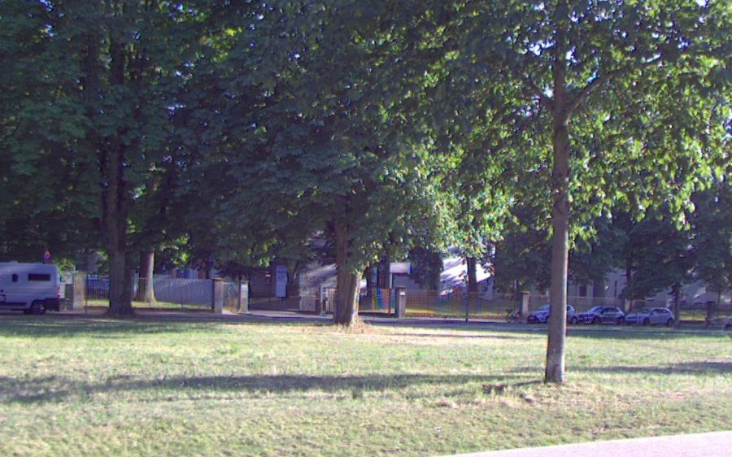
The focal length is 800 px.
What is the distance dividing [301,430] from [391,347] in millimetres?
10266

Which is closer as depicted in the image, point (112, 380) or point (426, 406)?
point (426, 406)

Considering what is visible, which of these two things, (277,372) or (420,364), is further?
(420,364)

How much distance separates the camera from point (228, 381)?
1034 centimetres

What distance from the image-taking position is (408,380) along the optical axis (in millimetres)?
10764

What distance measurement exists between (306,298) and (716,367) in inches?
1889

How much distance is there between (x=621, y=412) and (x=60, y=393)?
20.9ft

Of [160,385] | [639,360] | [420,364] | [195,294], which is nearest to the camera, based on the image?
[160,385]

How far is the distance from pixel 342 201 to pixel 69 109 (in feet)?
30.8

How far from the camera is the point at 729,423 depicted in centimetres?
927

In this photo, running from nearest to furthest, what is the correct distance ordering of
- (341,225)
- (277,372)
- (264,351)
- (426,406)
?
(426,406) → (277,372) → (264,351) → (341,225)

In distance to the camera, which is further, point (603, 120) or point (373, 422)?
point (603, 120)

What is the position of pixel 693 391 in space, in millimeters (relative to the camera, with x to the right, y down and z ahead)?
(4465, 2147, 10971)

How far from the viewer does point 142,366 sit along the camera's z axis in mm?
11695

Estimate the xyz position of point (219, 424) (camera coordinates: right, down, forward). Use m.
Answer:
(-1.35, 1.72, 7.18)

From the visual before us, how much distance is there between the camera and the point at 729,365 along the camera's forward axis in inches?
657

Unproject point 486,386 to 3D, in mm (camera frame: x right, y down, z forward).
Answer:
(1523, 1933, 10100)

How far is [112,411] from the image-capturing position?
737 cm

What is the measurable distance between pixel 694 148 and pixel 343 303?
1730cm

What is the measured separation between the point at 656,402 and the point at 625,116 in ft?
12.3

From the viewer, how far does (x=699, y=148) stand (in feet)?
37.2

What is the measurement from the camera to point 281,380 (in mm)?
10617

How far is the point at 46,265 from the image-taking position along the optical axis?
38.5m
